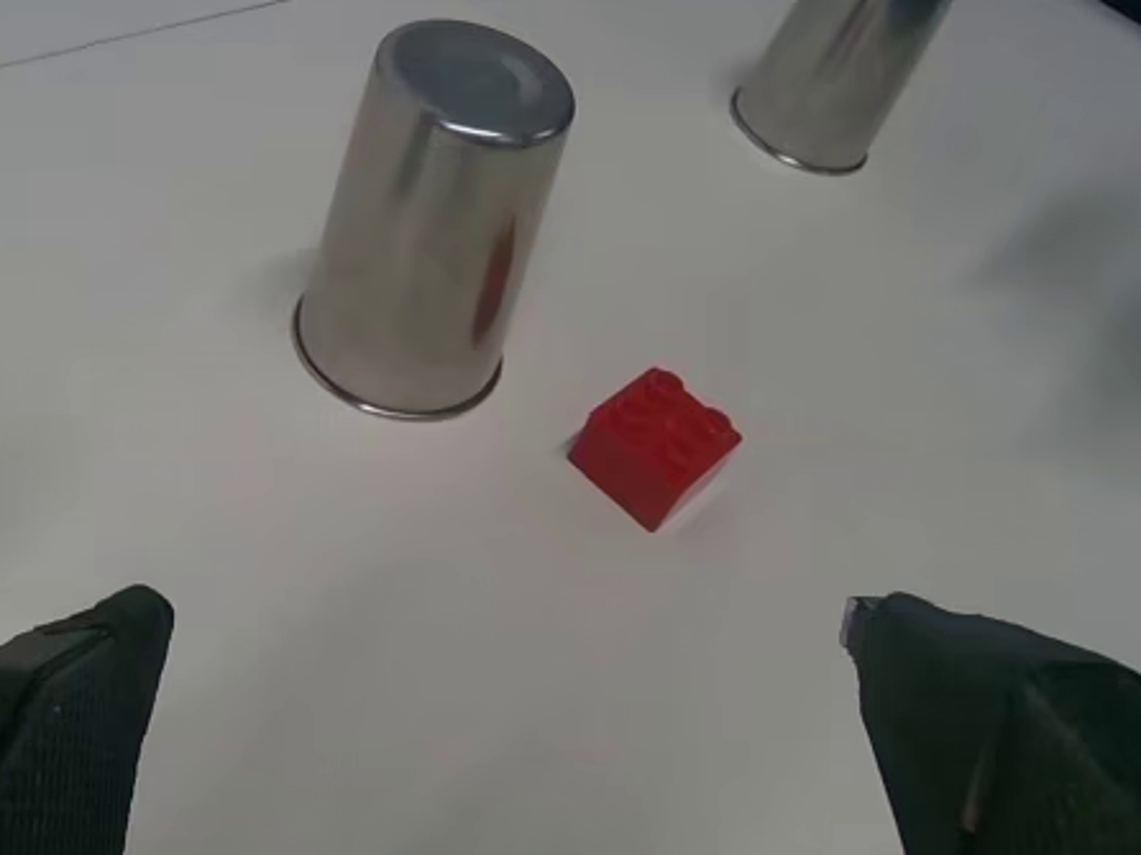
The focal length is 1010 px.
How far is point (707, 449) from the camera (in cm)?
26.3
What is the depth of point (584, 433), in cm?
26.8
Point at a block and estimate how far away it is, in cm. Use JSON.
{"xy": [658, 444], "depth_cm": 26.1}
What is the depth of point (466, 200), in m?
0.24
